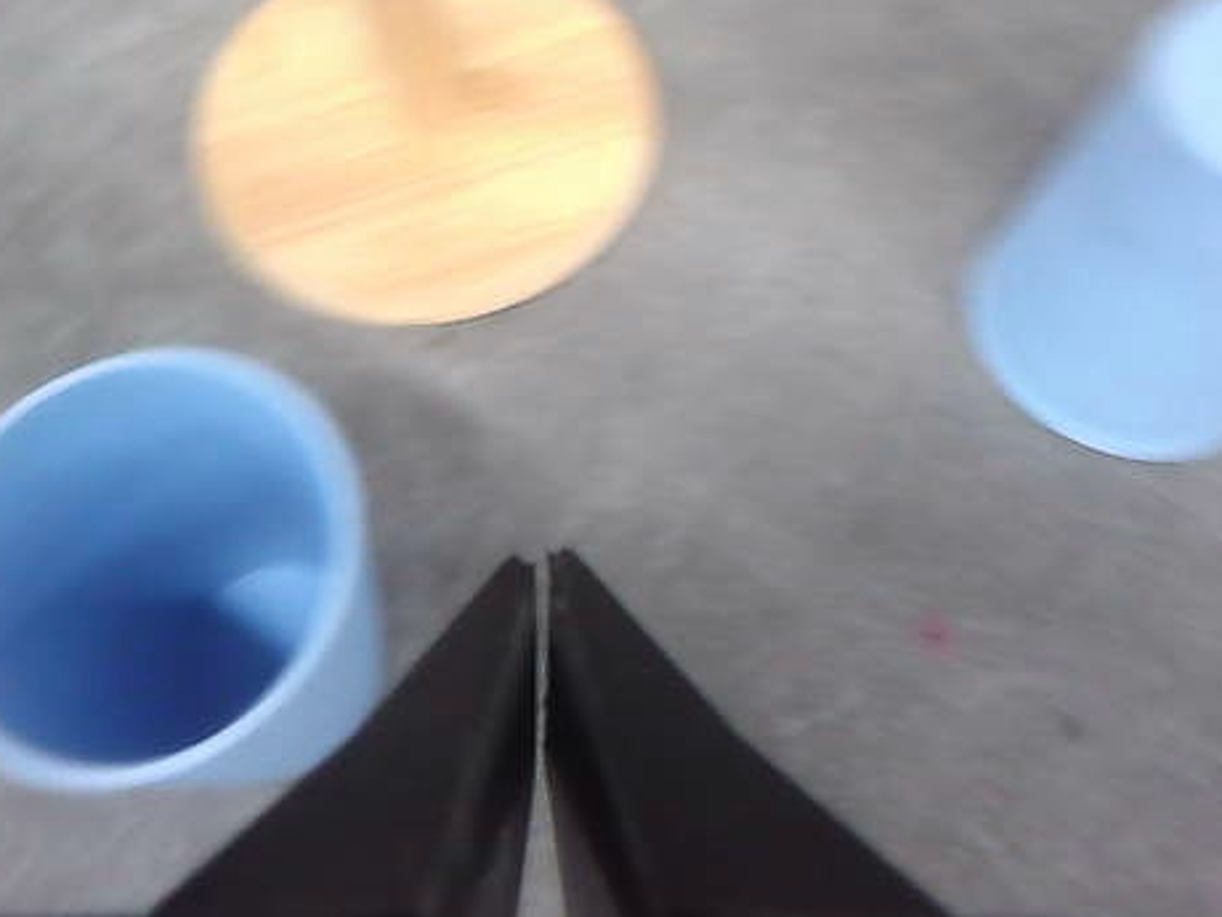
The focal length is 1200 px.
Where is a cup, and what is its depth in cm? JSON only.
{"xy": [139, 604], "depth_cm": 29.7}
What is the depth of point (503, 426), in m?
0.347
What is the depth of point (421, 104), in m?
0.367
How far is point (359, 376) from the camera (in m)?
0.358
